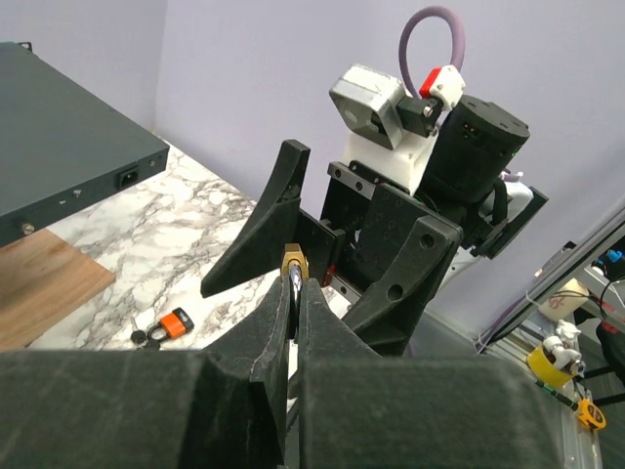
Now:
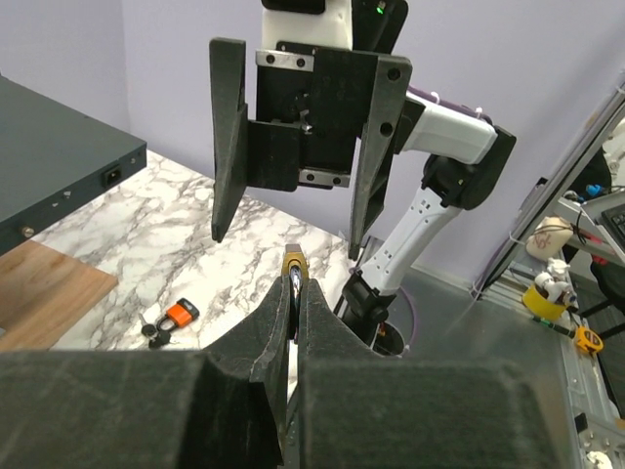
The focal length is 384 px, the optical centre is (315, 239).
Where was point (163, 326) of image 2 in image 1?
[154, 335]
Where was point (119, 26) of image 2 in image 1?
[161, 16]
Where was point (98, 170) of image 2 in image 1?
[113, 170]
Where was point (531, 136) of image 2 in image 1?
[565, 200]
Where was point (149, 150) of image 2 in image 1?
[170, 146]
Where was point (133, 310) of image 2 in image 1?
[126, 312]
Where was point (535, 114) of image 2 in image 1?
[575, 177]
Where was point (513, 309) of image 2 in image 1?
[516, 368]
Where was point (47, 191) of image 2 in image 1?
[56, 188]
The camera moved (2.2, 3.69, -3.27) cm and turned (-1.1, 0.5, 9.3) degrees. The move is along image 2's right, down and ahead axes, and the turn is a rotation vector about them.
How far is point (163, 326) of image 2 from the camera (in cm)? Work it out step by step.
Same point in image 1: (154, 335)
Lens distortion: small
Corrected for the turn = (154, 335) rotated by (1.1, -0.5, -9.3) degrees = (168, 352)
Disparity in y = 352 - 326 = 26 px
Pixels from centre = 352 - 239 = 113 px
Depth = (focal length * move down - pixels from centre * move ahead) / disparity = (384 * 3.69 - 113 * (-3.27)) / 26 = (1416.96 - (-369.51)) / 26 = 1786.47 / 26 = 68.7 cm
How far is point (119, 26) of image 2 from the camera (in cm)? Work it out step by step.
Same point in image 1: (161, 16)
Lens distortion: small
Corrected for the turn = (161, 16) rotated by (1.1, -0.5, -9.3) degrees = (120, 34)
Disparity in y = 34 - 26 = 8 px, too small to triangulate
Depth ~ 90.9 cm
